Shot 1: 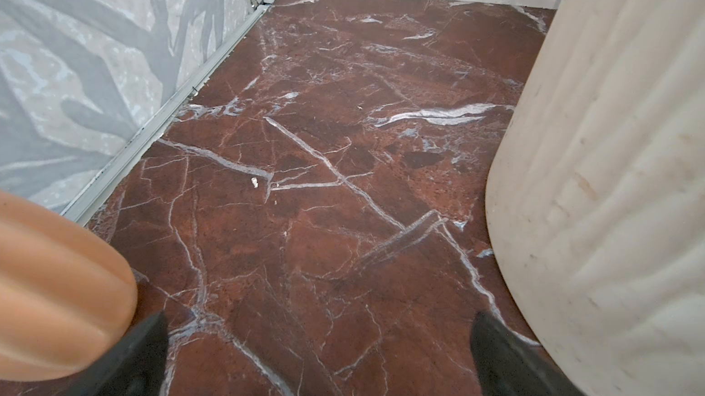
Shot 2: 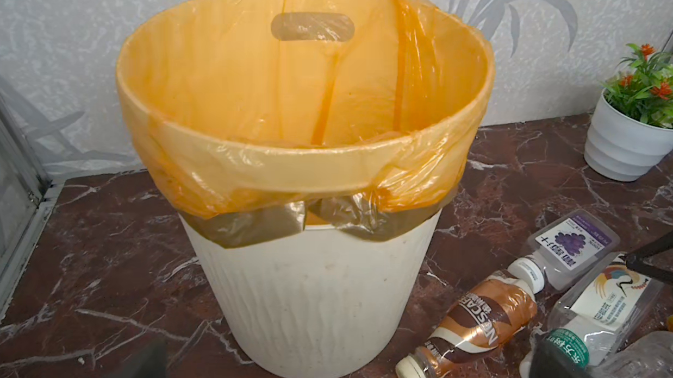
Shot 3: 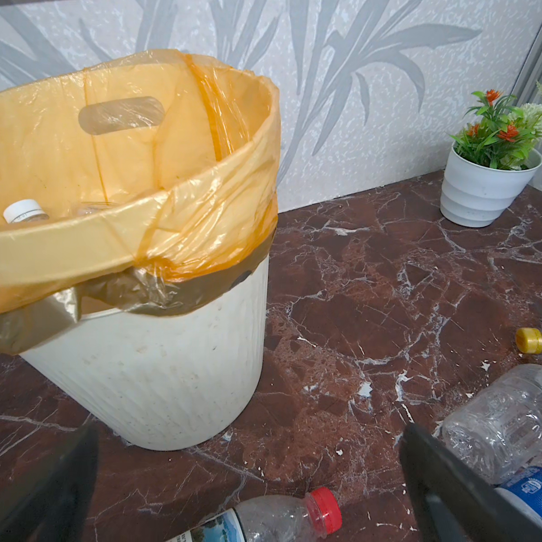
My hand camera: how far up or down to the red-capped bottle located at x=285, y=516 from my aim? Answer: Down by 7.9 in
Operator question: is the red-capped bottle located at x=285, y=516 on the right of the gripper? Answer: Yes
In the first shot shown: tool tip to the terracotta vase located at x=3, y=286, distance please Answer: Around 4.2 in
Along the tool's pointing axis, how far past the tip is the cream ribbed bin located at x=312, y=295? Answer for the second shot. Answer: Around 5.3 in
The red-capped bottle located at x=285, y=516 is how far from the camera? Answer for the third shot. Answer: Around 10.1 in
